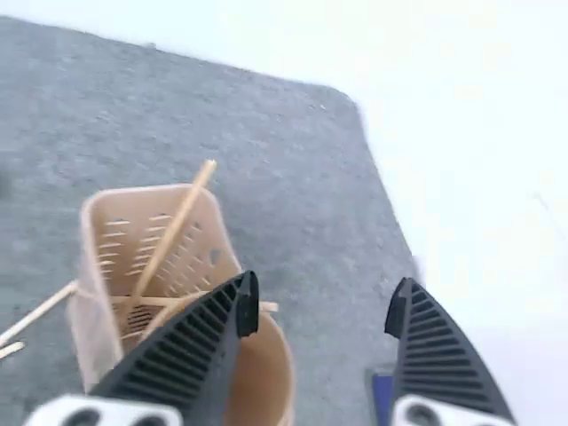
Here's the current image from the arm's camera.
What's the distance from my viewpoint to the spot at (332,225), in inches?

19.5in

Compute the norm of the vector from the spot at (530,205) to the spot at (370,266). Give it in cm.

18.6cm

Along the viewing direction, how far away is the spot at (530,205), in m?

0.434m

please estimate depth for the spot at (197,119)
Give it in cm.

47.7cm

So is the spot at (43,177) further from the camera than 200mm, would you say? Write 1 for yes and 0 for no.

1

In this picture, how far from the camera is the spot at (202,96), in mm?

500mm

